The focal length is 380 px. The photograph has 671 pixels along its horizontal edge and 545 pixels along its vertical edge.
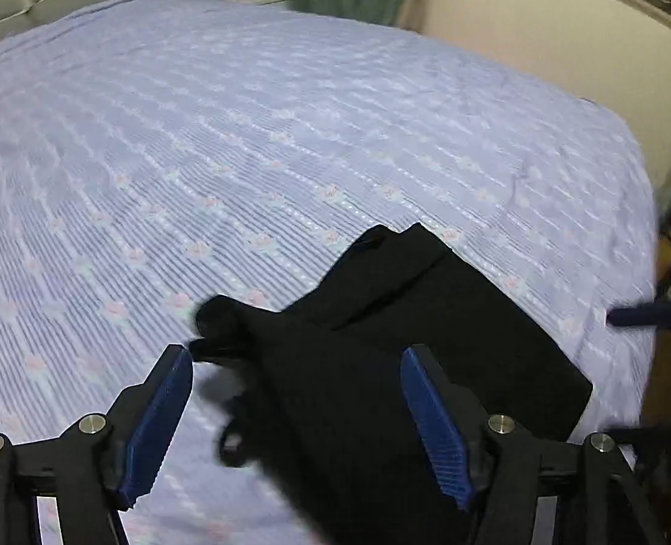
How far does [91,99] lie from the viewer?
0.57 metres

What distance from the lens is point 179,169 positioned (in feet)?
1.41

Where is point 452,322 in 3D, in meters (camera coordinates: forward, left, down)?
(0.308, -0.100, 0.043)

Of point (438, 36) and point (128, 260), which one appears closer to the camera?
point (128, 260)

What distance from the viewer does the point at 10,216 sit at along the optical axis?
1.176ft

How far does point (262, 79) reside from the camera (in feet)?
2.08

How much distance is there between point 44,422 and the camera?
21.9 centimetres

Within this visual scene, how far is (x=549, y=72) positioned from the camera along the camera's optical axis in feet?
4.58

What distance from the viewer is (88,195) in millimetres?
391

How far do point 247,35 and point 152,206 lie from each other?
76.5 cm

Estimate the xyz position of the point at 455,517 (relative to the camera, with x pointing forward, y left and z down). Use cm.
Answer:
(19.7, -8.2, 15.9)

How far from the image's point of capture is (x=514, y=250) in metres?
0.41

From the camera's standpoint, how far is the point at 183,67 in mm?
674

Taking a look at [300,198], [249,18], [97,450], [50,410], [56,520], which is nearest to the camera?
[97,450]

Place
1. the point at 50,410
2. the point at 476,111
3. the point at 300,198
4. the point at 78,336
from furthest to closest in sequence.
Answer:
the point at 476,111, the point at 300,198, the point at 78,336, the point at 50,410

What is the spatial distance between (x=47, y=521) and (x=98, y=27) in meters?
1.44

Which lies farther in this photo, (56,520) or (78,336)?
(78,336)

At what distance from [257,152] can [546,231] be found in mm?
394

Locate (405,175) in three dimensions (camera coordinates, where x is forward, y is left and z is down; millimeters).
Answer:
(456, -90, -120)

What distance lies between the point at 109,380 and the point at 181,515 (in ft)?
0.41

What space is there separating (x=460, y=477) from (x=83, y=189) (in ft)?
1.65

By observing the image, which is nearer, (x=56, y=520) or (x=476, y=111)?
(x=56, y=520)

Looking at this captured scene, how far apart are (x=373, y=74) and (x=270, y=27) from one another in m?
0.50
